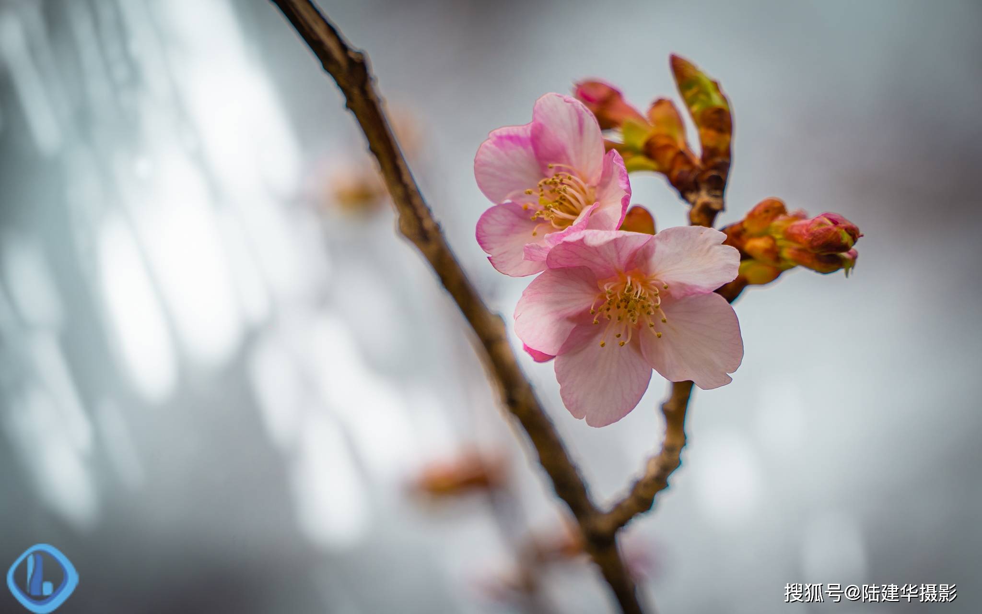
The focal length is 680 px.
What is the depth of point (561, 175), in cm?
10.6
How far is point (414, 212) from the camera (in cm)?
10.2
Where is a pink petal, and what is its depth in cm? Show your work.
Pixel: (695, 341)
Endpoints: (642, 351), (739, 333)
Size in the image = sqrt((739 - 642)^2 + (351 - 333)^2) = 99 px
Real size ≈ 1.4 cm
Depth = focal length * real size / size in the image = 680 * 1.4 / 99 = 9.6 cm
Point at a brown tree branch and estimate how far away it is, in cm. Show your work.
Pixel: (669, 444)
Endpoints: (619, 529), (737, 279)
Size in the image = sqrt((737 - 619)^2 + (529 - 279)^2) = 276 px
Real size ≈ 4.5 cm
Depth = focal length * real size / size in the image = 680 * 4.5 / 276 = 11.1 cm
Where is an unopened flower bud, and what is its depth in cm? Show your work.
Pixel: (824, 234)
Endpoints: (784, 232), (861, 235)
Size in the image = sqrt((861 - 784)^2 + (235 - 232)^2) = 77 px
Real size ≈ 1.1 cm
Depth = focal length * real size / size in the image = 680 * 1.1 / 77 = 9.7 cm
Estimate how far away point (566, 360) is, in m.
0.100
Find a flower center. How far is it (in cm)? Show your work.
Pixel: (628, 307)
Endpoints: (594, 323), (665, 283)
Size in the image = sqrt((665 - 594)^2 + (323 - 283)^2) = 81 px
Real size ≈ 1.2 cm
Depth = focal length * real size / size in the image = 680 * 1.2 / 81 = 10.1 cm
